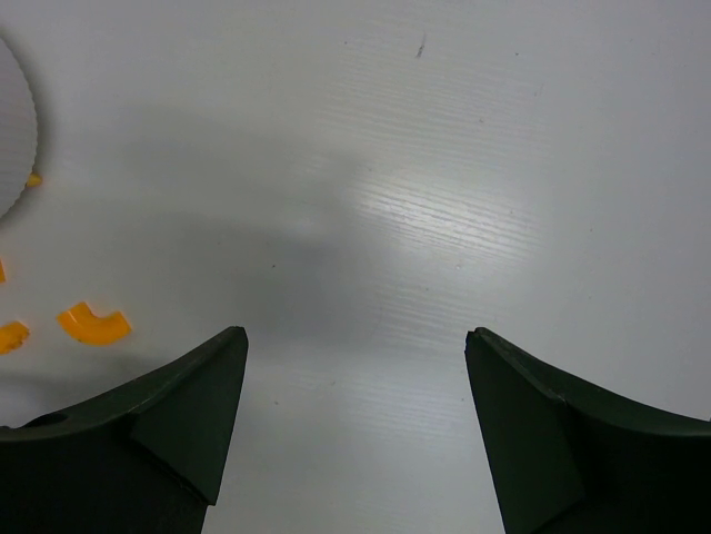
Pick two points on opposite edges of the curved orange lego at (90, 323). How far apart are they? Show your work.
Physical span ~ 4.4 cm
Edge pixels: (58, 315), (127, 334)
Span in the image = sqrt((127 - 58)**2 + (334 - 315)**2) = 72 px
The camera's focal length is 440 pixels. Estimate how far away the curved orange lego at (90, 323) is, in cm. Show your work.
Distance = focal length * physical span / span in the image = 440 * 4.4 / 72 = 26.9 cm
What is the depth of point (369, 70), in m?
0.265
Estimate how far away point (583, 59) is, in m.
0.271
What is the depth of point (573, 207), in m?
0.286
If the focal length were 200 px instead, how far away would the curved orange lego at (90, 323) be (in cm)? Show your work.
Distance = focal length * physical span / span in the image = 200 * 4.4 / 72 = 12.2 cm
